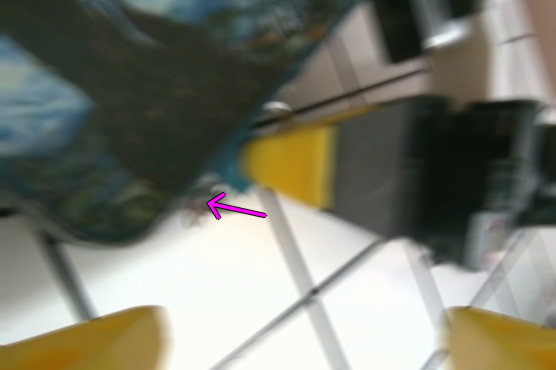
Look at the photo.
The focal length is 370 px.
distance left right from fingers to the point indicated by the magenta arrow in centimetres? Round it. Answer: 4 centimeters to the left.
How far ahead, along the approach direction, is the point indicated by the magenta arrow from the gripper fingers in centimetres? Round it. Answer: About 9 centimeters.
